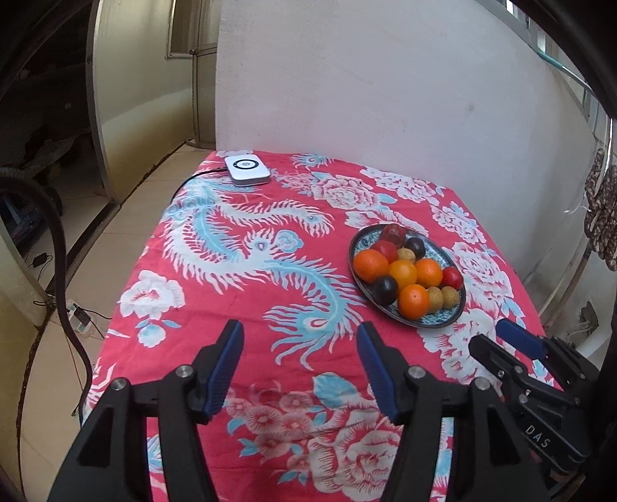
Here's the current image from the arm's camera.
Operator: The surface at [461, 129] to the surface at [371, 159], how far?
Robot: 23.5 centimetres
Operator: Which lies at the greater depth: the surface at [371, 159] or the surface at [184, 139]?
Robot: The surface at [184, 139]
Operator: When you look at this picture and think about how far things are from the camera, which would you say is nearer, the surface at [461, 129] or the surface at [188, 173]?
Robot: The surface at [461, 129]
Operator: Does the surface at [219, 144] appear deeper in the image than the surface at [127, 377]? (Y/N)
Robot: Y
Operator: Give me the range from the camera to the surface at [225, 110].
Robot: 36.0 centimetres
